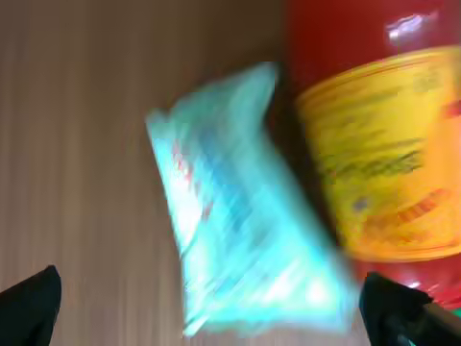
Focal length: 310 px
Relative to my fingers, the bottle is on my right.
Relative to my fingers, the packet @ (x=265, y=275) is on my right.
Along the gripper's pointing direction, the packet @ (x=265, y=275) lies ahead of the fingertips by 3.7 centimeters.
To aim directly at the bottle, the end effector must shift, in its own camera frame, up.
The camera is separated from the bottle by 11.5 centimeters.
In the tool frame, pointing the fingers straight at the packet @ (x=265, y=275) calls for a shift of 2.5 centimeters to the right and 3.0 centimeters down.
